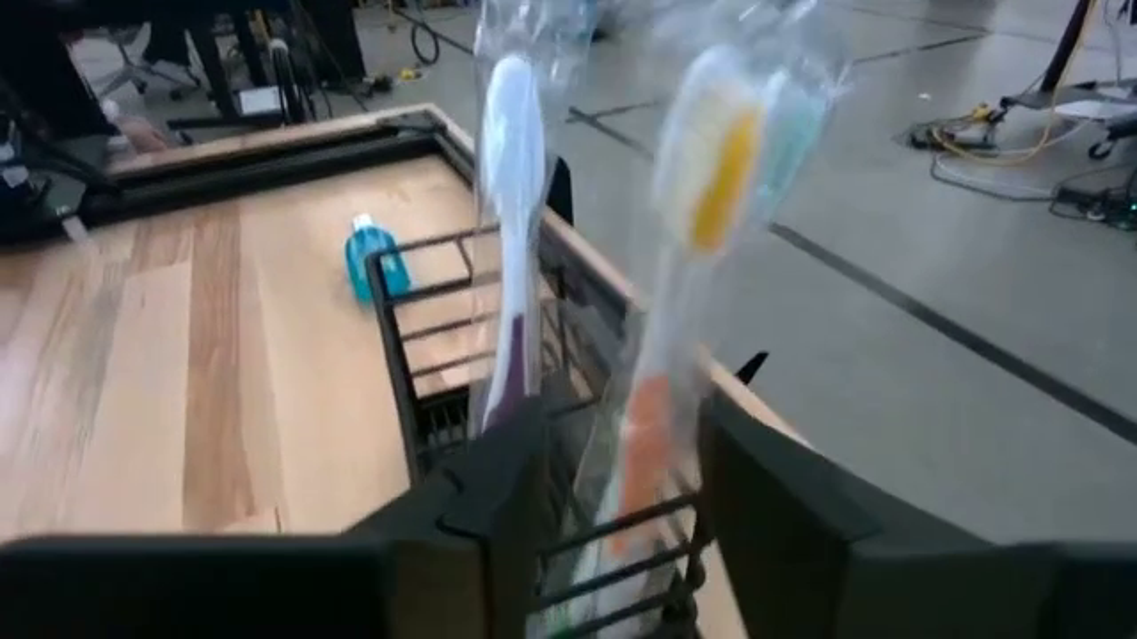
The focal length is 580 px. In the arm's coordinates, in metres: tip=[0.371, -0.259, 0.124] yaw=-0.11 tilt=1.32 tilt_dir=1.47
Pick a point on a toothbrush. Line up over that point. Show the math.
Toothbrush: pixel (510, 151)
Where the gripper would land: (621, 521)
Error right in the image ~ -0.021 m
Error up in the image ~ 0.040 m
Image right, in the arm's axes = (cos(yaw), sin(yaw)) = (cos(-0.11), sin(-0.11)) = (0.994, -0.110)
Image up, in the arm's axes = (-sin(yaw), cos(yaw)) = (0.110, 0.994)
Move = error right * image right + error up * image up = -0.021 * (0.994, -0.110) + 0.040 * (0.110, 0.994) = (-0.016, 0.042) m
New position = tip + move = (0.371, -0.259) + (-0.016, 0.042) = (0.355, -0.217) m
Length of the move = sqrt((-0.016)**2 + 0.042**2) = 0.045 m
Lined up before moving (within 0.02 m)? 0.045 >= 0.02, so no
